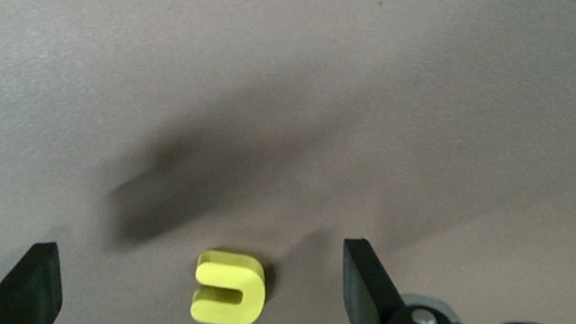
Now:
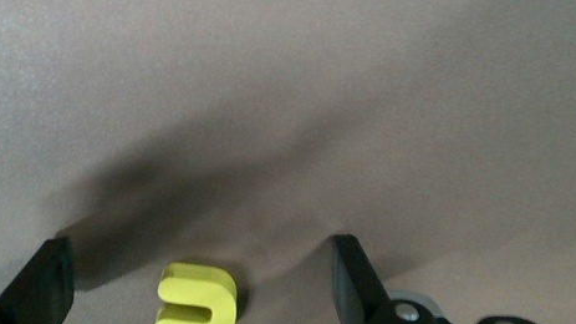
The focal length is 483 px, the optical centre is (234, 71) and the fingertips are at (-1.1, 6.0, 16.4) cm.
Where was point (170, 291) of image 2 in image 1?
[206, 275]
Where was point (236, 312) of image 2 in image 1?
[265, 293]
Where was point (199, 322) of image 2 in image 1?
[231, 303]
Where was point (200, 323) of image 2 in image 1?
[232, 304]
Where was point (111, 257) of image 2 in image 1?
[152, 242]
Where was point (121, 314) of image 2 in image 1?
[160, 295]
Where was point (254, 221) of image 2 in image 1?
[279, 209]
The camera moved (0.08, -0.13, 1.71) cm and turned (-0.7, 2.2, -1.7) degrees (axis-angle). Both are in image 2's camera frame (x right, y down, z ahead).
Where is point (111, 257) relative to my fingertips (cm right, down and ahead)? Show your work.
Same point in image 1: (152, 242)
Lens distortion: small
Without the rotation = (152, 242) rotated by (0.7, -2.2, 1.7) degrees = (128, 234)
Shift in y = 234 - 257 = -23 px
Pixels from centre = 234 - 71 = 163 px
Depth = (focal length * move down - pixels from centre * move ahead) / shift = (483 * (-0.13) - 163 * 1.71) / (-23) = (-62.79 - 278.73) / (-23) = -341.52 / (-23) = 14.8 cm
Right of the camera = (x - centre x) * depth / focal length = (111 - 234) * 14.8 / 483 = -3.8 cm
Down from the camera = (y - centre y) * depth / focal length = (257 - 71) * 14.8 / 483 = 5.7 cm
From the fingertips = (right, down, depth) - fingertips = (-3.8, 5.7, 14.8) - (-1.1, 6.0, 16.4) = (-2.7, -0.3, -1.6) cm
Is that point where the fingertips would close? maybe
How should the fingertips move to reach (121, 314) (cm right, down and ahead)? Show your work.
Same point in image 1: (160, 295)
Lens distortion: small
Without the rotation = (160, 295) rotated by (0.7, -2.2, 1.7) degrees = (135, 287)
Shift in y = 287 - 314 = -27 px
Pixels from centre = 287 - 71 = 216 px
Depth = (focal length * move down - pixels from centre * move ahead) / shift = (483 * (-0.13) - 216 * 1.71) / (-27) = (-62.79 - 369.36) / (-27) = -432.15 / (-27) = 16.0 cm
Right of the camera = (x - centre x) * depth / focal length = (121 - 234) * 16.0 / 483 = -3.7 cm
Down from the camera = (y - centre y) * depth / focal length = (314 - 71) * 16.0 / 483 = 8.0 cm
From the fingertips = (right, down, depth) - fingertips = (-3.7, 8.0, 16.0) - (-1.1, 6.0, 16.4) = (-2.6, 2.0, -0.4) cm
Is that point where the fingertips would close? no
